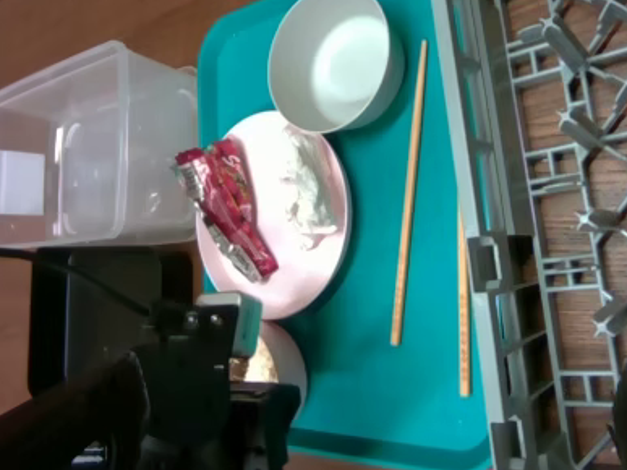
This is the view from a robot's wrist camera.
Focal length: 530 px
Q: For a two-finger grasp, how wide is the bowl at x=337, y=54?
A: Something like 11.1cm.
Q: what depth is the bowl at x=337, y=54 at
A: I'd say 45.6cm.
